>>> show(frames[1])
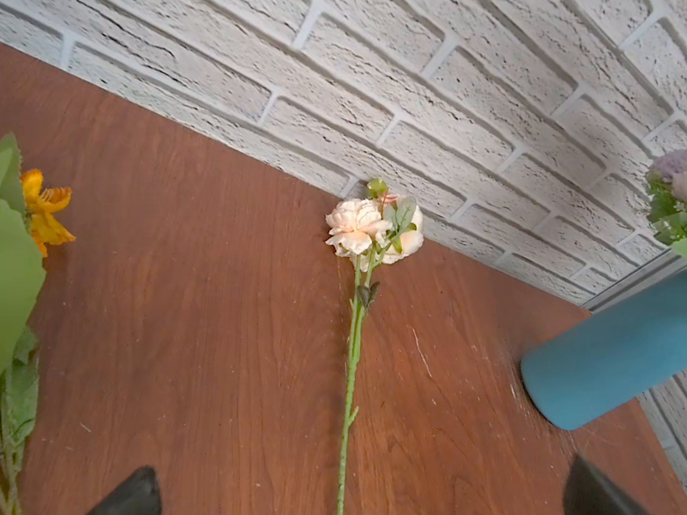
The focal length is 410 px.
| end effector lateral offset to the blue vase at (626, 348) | right by 0.28 meters |
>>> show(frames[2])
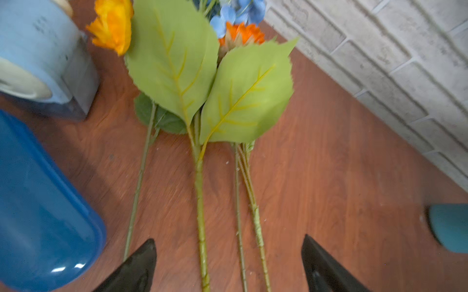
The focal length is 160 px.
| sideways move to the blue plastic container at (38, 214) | left by 0.14 meters |
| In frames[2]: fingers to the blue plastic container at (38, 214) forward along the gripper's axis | 0.03 meters |
